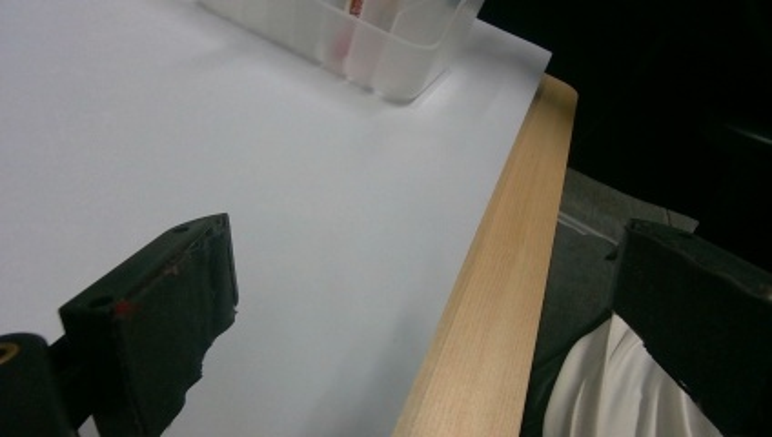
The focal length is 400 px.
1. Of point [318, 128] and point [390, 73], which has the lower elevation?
Point [318, 128].
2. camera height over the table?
15.7cm.
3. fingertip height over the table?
7.6cm.
